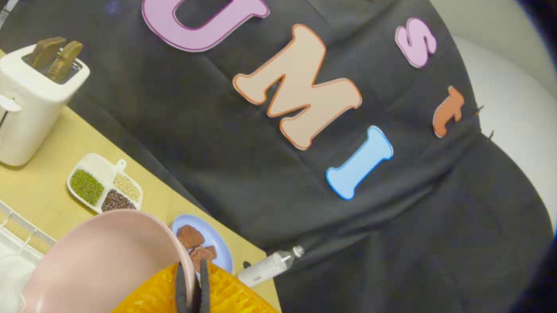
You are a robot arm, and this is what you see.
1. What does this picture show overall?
A tilted view of a tabletop with kitchen items and food, in front of a dark cloth backdrop decorated with colourful letters.
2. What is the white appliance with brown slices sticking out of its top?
It is a toaster with slices of bread in it.
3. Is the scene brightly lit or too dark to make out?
The scene is brightly lit and easy to make out.
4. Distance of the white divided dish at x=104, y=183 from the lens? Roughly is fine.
approximately 437 millimetres
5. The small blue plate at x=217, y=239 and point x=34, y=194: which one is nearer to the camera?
point x=34, y=194
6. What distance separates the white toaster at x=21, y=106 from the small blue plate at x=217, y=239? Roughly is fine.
approximately 565 millimetres
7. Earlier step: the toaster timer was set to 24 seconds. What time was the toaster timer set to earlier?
It was set to 24 seconds.
